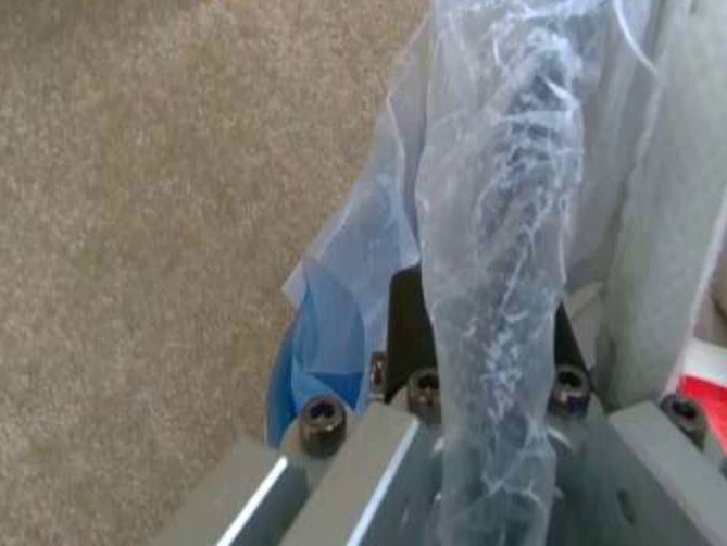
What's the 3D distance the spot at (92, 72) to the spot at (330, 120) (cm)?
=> about 19.0 cm
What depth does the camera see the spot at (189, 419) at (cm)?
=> about 37.4 cm
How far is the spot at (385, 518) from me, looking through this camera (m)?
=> about 0.080 m
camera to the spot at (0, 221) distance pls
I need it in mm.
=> about 403 mm
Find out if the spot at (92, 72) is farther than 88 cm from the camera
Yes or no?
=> no
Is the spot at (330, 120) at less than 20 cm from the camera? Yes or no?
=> no
